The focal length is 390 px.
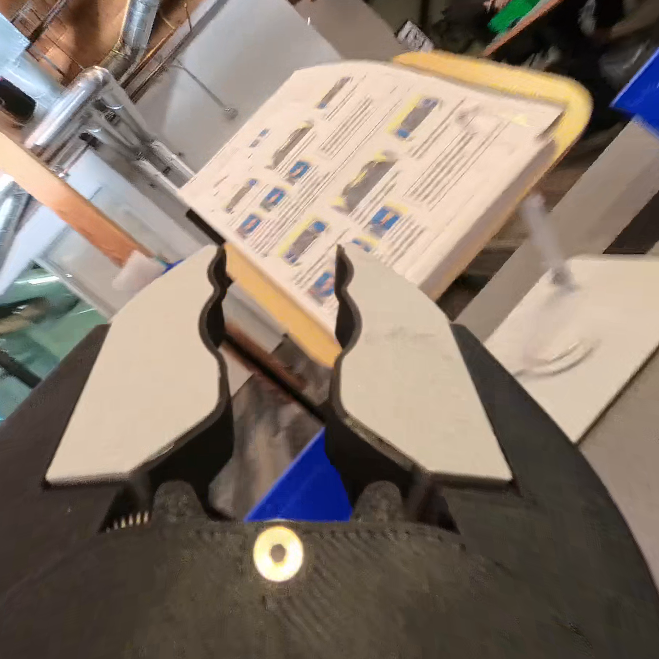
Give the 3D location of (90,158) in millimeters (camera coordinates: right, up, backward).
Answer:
(-2292, 1631, -3323)

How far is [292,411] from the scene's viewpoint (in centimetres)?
278.6

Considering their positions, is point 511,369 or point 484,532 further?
point 511,369

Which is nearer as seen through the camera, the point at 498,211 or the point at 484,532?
the point at 484,532

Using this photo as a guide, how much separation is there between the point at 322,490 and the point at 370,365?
0.415 meters

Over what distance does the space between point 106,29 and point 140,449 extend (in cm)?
456.7

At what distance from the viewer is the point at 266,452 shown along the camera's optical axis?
8.815 ft

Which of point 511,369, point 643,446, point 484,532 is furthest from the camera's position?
point 511,369

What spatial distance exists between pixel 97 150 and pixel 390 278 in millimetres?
4708

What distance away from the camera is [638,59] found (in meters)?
2.372

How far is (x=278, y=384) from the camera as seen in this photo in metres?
2.023

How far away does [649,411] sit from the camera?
332 mm

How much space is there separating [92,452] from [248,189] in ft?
1.488

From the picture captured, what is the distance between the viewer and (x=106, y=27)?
120.71 inches

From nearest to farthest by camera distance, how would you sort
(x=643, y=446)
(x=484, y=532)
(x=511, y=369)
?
(x=484, y=532) < (x=643, y=446) < (x=511, y=369)

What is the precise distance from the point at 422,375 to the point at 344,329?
2.7 centimetres

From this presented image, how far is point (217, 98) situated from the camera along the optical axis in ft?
13.171

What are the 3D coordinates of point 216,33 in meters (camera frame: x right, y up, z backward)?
(-1.257, 3.274, -3.856)

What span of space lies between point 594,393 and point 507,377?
0.338 m

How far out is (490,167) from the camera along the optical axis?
35.5cm

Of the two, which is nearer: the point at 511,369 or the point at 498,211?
the point at 498,211

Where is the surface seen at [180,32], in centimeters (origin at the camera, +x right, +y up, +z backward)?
(-158.2, 314.8, -364.9)

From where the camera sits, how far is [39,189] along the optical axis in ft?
7.191
